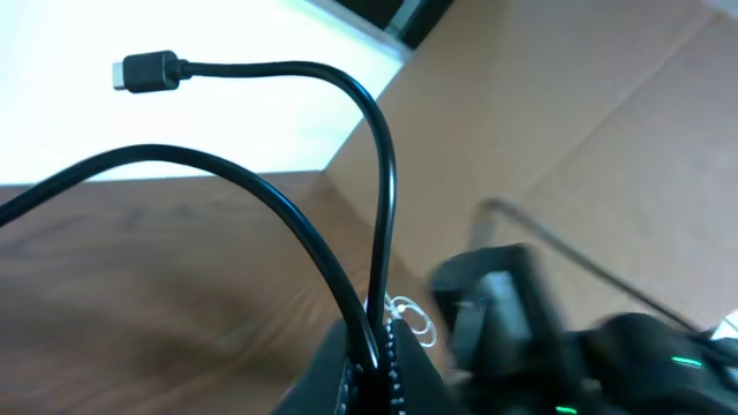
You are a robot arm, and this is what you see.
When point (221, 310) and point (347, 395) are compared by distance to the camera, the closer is point (347, 395).
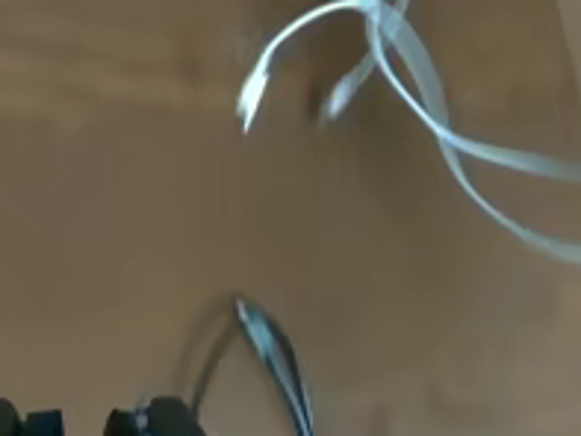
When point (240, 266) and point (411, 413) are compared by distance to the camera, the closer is point (240, 266).
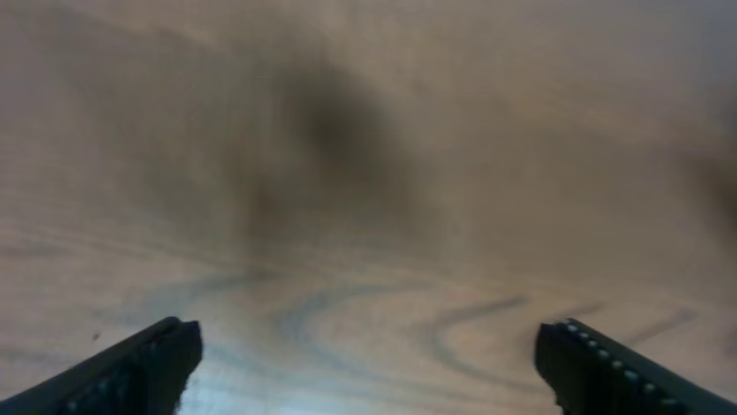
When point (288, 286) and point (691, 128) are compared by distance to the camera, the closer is point (288, 286).
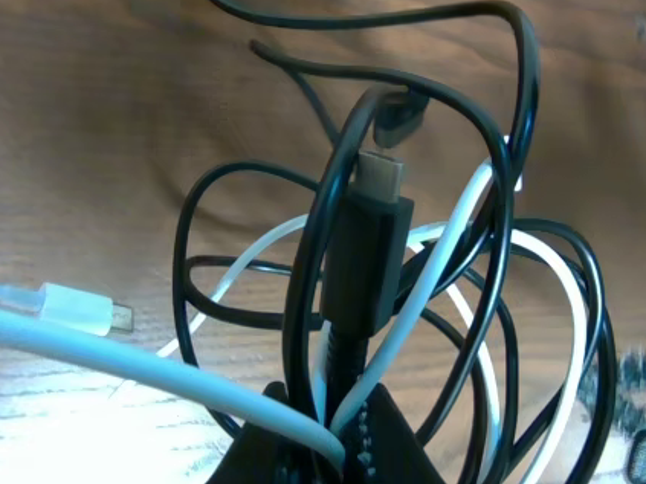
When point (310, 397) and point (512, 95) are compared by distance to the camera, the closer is point (310, 397).
